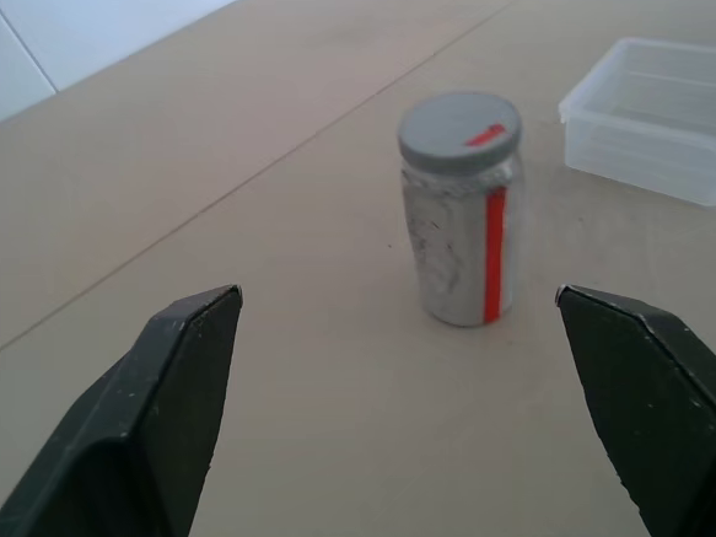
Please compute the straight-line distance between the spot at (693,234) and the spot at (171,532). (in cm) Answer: 29.6 centimeters
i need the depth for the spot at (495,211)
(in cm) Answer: 20.1 centimeters
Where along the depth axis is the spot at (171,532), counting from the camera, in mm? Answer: 68 millimeters
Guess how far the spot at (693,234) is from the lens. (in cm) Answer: 26.6 centimeters
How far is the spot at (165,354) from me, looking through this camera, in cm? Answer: 6.9 centimeters
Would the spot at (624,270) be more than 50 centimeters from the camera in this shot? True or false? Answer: false
